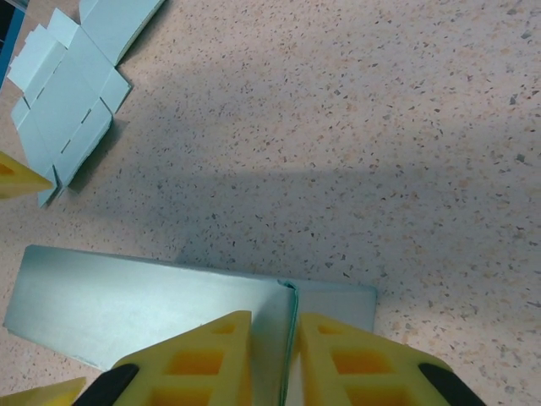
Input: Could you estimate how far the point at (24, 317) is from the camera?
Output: That's 5.9 in.
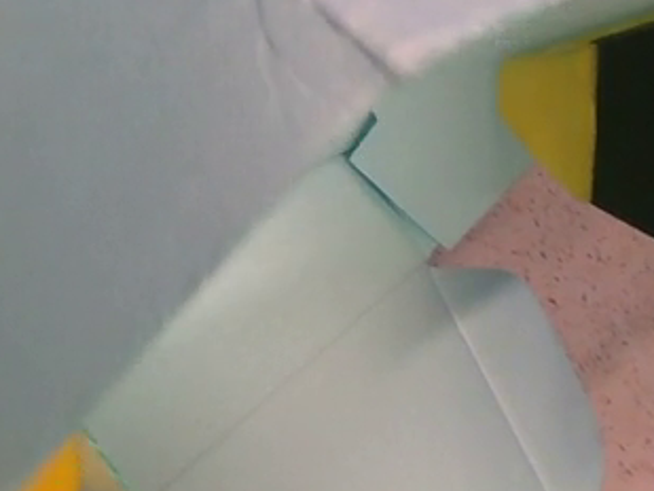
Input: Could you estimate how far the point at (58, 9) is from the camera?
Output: That's 2.4 in.
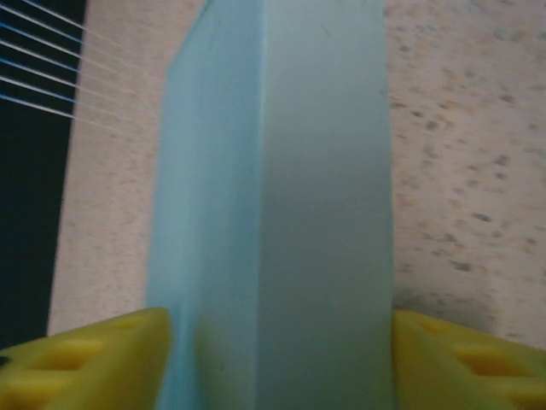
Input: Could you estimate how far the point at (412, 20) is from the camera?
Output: That's 4.8 in.
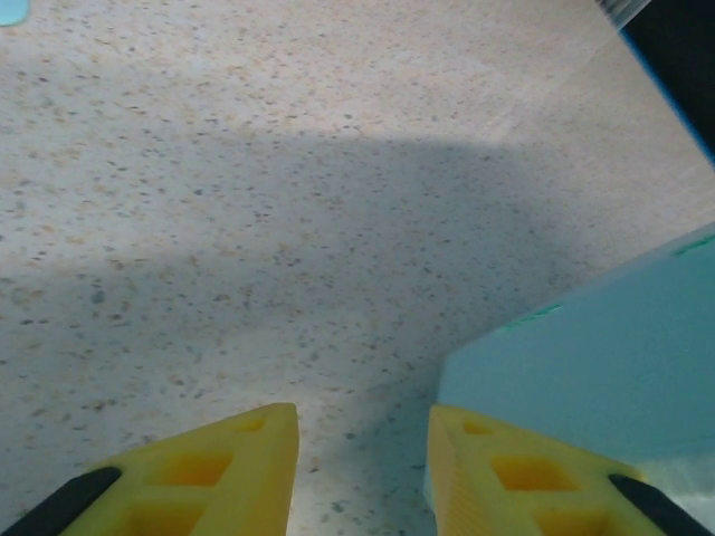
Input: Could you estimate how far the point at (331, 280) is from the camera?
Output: That's 8.1 in.
